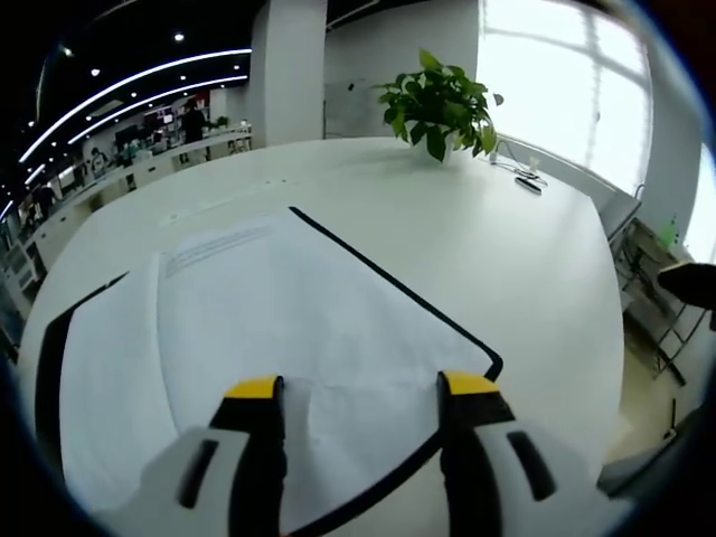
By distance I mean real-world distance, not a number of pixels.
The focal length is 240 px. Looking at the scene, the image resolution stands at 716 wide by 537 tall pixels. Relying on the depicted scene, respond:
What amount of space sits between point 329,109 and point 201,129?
2.289 m

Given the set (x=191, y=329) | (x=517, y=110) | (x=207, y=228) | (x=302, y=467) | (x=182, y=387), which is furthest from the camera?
(x=517, y=110)

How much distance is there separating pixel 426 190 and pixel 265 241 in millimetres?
316

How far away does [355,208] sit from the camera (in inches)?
12.89

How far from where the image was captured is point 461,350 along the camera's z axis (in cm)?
13.4

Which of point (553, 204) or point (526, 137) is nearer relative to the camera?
point (553, 204)

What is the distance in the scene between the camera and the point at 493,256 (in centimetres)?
24.8

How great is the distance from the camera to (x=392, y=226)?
0.951 ft

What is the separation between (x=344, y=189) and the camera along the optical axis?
39.3 centimetres

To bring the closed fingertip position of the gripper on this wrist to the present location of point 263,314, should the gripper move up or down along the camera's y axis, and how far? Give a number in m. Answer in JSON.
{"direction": "up", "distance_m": 0.026}

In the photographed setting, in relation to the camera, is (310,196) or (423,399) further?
(310,196)

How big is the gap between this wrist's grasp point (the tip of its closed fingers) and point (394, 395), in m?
0.017

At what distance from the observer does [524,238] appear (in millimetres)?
295

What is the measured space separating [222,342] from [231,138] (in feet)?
7.853

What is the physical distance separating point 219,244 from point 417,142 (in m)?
0.577

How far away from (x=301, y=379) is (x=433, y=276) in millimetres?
149

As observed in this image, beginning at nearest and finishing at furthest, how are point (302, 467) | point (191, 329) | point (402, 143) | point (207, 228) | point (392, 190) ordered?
point (302, 467)
point (191, 329)
point (207, 228)
point (392, 190)
point (402, 143)

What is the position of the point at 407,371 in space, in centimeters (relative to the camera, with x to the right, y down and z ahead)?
(2.7, 5.9, 12.2)

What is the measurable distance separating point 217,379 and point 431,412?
0.122 meters

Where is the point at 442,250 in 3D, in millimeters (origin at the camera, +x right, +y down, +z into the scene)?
(91, -20, 252)

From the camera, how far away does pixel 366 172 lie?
49.2 centimetres

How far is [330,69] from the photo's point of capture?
8.889 feet

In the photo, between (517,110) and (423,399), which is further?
(517,110)

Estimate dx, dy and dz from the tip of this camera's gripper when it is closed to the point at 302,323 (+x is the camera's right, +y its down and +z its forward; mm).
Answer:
(-41, -22, 32)

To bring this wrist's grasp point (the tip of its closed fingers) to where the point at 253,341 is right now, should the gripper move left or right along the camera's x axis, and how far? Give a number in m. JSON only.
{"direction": "left", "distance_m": 0.071}

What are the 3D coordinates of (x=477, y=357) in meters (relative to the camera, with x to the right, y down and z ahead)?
(0.074, 0.057, 0.129)

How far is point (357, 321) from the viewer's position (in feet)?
0.496
